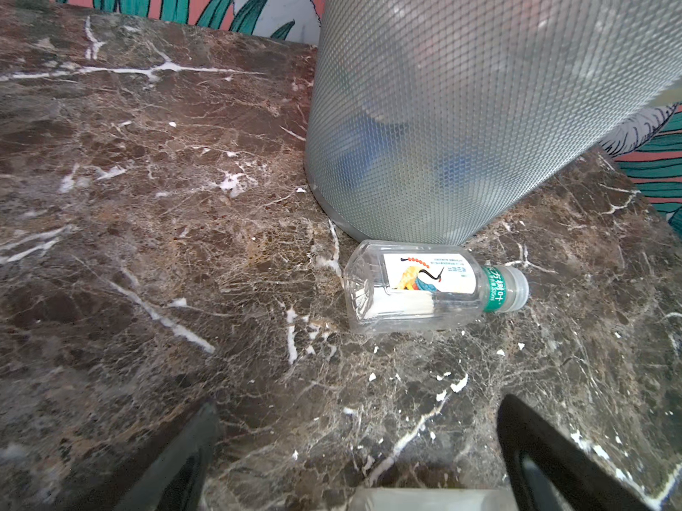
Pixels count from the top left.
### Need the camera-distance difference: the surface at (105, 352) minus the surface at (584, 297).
-14.4 centimeters.

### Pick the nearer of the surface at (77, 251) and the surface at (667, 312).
The surface at (77, 251).

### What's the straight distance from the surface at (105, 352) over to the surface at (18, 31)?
32.2 centimeters.

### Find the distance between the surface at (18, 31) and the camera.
28.6 centimeters.

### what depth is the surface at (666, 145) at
51.6 centimeters.

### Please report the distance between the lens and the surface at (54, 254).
20.8 centimeters.

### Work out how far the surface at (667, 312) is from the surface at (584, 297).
14.6 centimeters.

